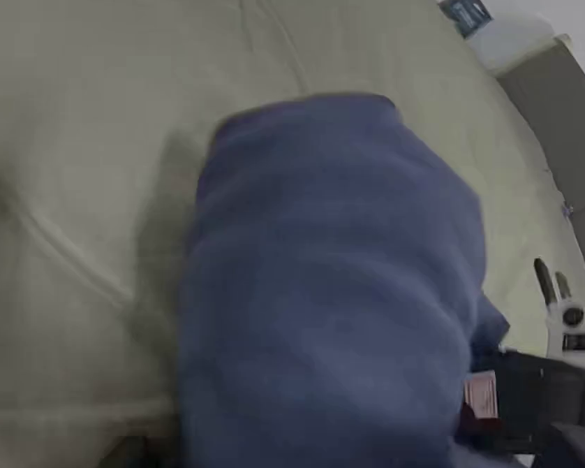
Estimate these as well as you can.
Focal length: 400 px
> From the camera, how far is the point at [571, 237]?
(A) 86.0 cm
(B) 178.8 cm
A
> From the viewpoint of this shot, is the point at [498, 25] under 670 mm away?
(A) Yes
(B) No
B
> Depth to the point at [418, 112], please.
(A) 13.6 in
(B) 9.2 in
A
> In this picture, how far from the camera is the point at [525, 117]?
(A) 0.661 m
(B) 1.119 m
B
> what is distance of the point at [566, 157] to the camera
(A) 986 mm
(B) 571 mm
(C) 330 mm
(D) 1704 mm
A
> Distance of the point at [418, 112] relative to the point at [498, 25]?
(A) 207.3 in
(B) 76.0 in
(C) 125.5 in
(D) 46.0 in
D
